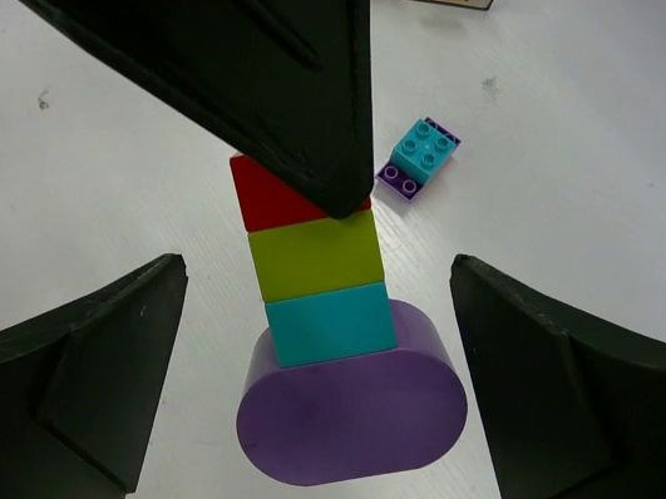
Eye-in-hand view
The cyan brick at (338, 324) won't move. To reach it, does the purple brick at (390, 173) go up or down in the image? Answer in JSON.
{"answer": "down"}

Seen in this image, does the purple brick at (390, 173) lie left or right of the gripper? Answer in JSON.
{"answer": "right"}

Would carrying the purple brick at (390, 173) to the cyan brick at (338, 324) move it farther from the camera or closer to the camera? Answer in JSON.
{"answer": "closer"}

